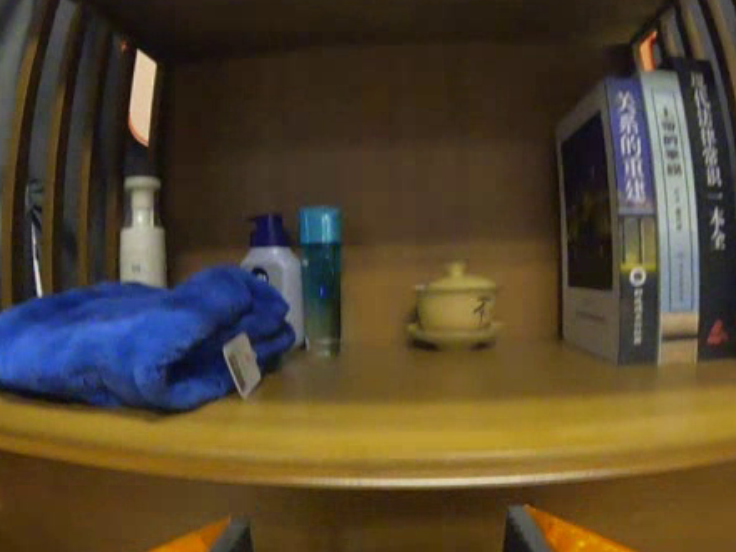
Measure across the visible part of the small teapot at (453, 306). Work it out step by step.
Physical span ≈ 7.4 cm
Edges: (413, 306), (494, 306)
Apparent span = 494 - 413 = 81 px
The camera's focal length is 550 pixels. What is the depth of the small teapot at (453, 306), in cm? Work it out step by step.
Depth = focal length · physical span / apparent span = 550 · 7.4 / 81 = 50.2 cm
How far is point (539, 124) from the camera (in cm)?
56.4
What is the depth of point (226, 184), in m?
0.590
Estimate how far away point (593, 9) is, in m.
0.458
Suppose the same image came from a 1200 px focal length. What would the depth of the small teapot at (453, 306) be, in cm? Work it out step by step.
Depth = focal length · physical span / apparent span = 1200 · 7.4 / 81 = 109.6 cm
